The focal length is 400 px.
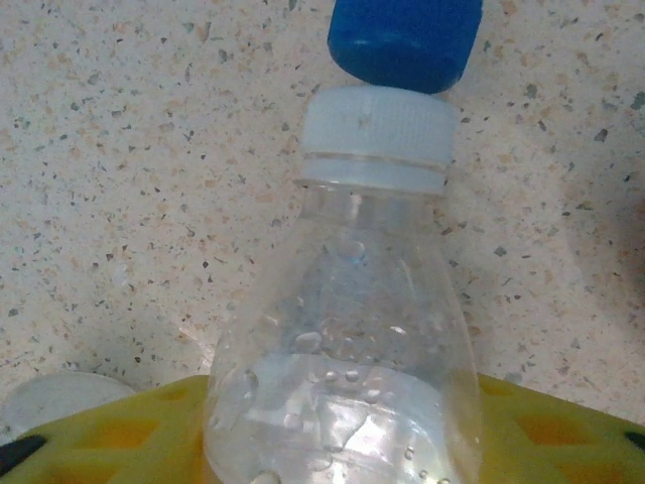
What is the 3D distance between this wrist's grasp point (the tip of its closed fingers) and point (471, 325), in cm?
5.1

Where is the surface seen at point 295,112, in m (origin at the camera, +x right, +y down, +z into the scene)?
(-0.009, -0.041, 0.120)

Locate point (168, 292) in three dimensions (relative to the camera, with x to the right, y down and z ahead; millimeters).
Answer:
(-54, 16, 136)

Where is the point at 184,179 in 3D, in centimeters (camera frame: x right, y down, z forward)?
(-4.6, -2.2, 13.0)

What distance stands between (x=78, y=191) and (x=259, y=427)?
0.117m

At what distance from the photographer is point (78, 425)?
67 millimetres

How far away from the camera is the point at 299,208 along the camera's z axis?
12.4 cm

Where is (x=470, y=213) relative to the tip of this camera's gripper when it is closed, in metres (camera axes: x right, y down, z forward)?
(0.041, -0.044, 0.021)

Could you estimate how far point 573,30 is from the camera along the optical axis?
0.340 ft

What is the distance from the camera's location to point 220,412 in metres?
0.067

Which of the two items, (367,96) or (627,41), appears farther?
(627,41)

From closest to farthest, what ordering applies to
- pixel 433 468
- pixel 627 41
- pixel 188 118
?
pixel 433 468, pixel 627 41, pixel 188 118

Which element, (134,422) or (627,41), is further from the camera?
(627,41)

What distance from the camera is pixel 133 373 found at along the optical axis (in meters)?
0.143

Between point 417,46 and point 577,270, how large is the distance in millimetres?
79

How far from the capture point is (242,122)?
0.405ft

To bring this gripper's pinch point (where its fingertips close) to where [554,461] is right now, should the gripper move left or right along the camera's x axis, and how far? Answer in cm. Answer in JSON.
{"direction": "right", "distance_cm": 3.2}

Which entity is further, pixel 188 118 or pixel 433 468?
pixel 188 118

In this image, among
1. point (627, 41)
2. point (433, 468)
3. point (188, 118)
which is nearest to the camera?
point (433, 468)

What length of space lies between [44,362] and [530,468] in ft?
0.546

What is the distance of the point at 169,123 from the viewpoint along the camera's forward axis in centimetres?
12.8

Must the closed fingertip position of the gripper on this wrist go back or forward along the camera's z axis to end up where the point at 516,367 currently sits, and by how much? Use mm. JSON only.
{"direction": "forward", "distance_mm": 25}

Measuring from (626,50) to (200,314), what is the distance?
146 mm

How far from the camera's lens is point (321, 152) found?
7.9 cm

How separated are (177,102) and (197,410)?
9.6cm

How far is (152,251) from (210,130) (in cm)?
4.6

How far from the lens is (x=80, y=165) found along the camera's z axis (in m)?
0.136
